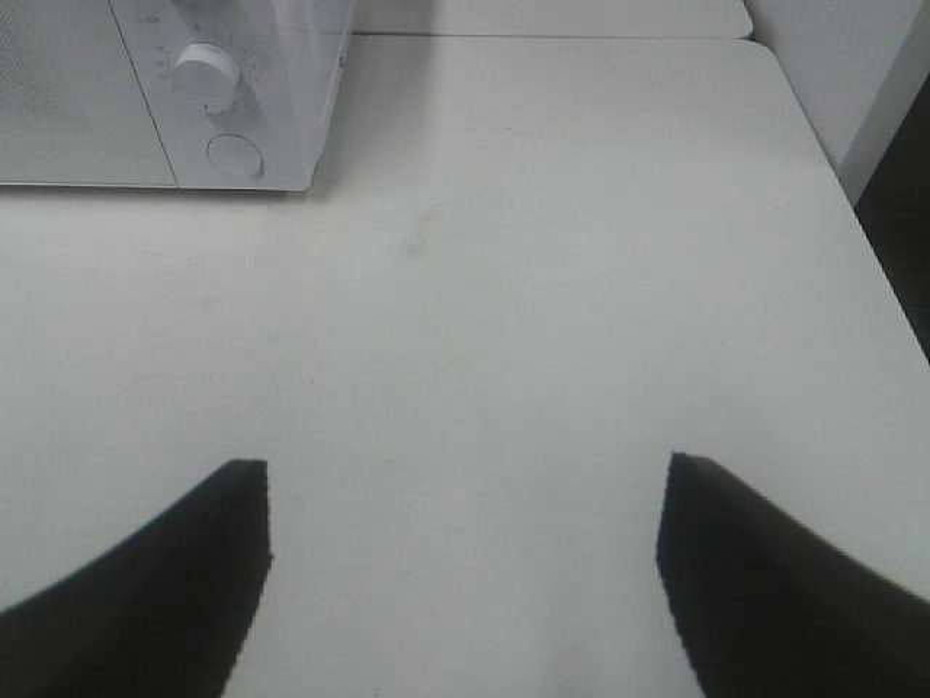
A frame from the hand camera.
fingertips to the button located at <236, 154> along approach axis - 400 millimetres
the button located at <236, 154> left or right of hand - Left
